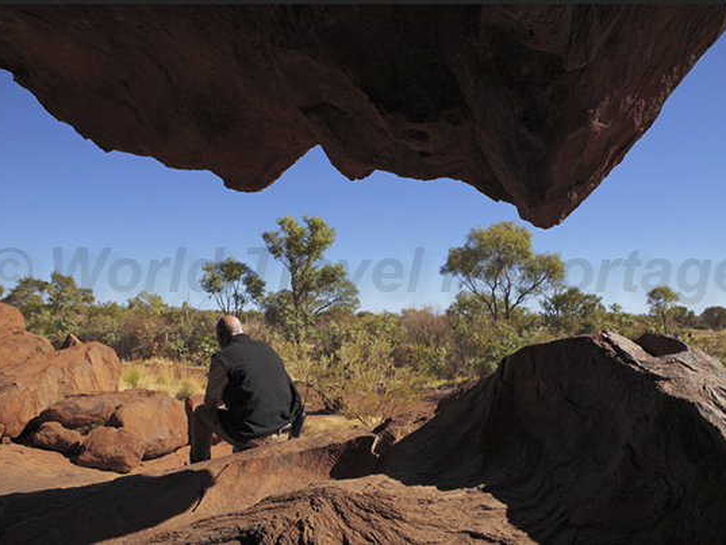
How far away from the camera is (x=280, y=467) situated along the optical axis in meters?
3.51

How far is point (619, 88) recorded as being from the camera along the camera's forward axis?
2.57 metres

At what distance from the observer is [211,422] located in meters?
3.78

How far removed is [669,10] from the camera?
2.24 meters

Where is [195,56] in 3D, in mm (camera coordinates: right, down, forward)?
(-1280, -1651, 3301)

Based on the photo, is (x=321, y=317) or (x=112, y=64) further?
(x=321, y=317)

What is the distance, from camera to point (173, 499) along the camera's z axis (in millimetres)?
3115

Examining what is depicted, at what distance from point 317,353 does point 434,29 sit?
12.1 metres

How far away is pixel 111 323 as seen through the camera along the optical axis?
1957 centimetres

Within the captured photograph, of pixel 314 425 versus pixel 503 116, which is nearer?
pixel 503 116

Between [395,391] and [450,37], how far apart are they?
23.7ft

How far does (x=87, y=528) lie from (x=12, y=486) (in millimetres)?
3583

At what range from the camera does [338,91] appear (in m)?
3.27

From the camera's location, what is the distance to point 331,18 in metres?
2.69

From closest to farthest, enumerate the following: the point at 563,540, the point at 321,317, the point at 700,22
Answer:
the point at 563,540, the point at 700,22, the point at 321,317

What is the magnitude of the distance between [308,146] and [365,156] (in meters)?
0.88

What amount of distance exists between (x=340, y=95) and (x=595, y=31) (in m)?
1.81

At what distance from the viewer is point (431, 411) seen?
411 cm

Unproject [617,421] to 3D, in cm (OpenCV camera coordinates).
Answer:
(129, 75, 216)

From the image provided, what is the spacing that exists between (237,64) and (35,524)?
338 centimetres

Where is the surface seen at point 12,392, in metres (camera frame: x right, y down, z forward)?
(-5.87, 2.02, 7.29)

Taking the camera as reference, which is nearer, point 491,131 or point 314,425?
point 491,131

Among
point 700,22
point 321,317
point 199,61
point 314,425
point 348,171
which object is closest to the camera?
point 700,22
